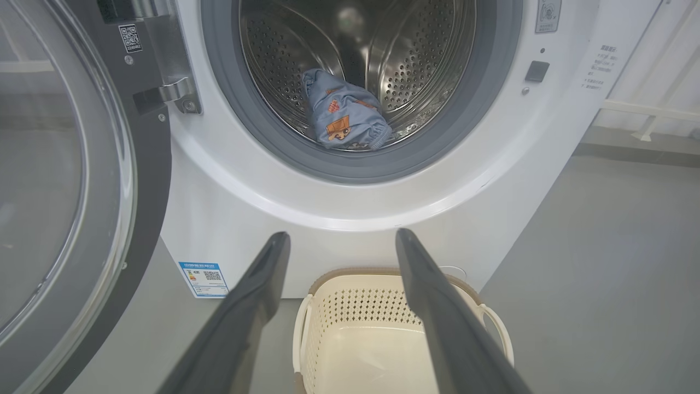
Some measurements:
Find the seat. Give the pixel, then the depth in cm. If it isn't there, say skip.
skip

Point to the washing machine door, then give the depth in cm. If it isn't there, say skip.
<147, 180>, 24.4cm

Between pixel <201, 43> and pixel <291, 97>, which is further from where the shot was taken? Tell me briefly.
pixel <291, 97>

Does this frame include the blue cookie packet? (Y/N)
N

